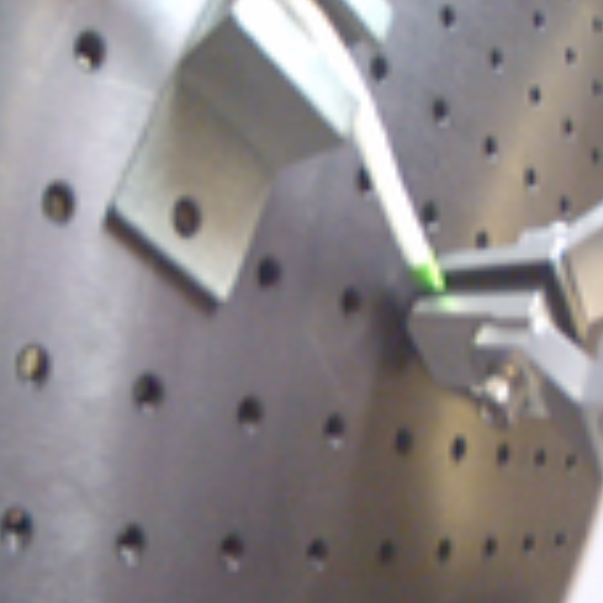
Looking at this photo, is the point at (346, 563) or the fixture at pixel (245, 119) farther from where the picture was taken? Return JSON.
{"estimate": "point at (346, 563)"}
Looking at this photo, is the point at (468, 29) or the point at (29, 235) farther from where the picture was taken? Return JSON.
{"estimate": "point at (468, 29)"}
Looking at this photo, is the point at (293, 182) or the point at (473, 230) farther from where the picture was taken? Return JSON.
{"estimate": "point at (473, 230)"}
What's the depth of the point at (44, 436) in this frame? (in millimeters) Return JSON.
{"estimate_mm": 100}
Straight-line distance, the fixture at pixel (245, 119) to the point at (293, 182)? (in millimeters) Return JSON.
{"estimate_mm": 21}
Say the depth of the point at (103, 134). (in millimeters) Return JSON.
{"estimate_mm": 106}
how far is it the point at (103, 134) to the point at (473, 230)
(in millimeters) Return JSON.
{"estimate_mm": 112}
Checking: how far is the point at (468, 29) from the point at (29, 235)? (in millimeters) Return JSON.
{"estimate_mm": 139}
